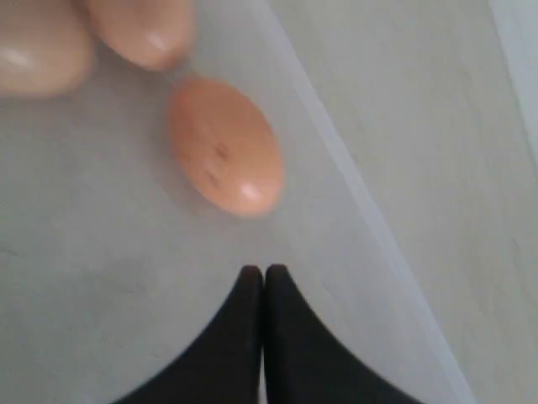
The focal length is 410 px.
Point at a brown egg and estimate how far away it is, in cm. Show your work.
Location: (223, 138)
Edge pixels: (184, 82), (267, 211)
Apparent size = sqrt((267 - 184)**2 + (211 - 82)**2) = 153 px
Physical size ~ 6.3 cm
Distance from the camera = focal length * physical size / apparent size = 410 * 6.3 / 153 = 16.9 cm
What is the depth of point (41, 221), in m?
0.168
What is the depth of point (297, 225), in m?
0.224
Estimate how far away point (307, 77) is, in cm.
24.0
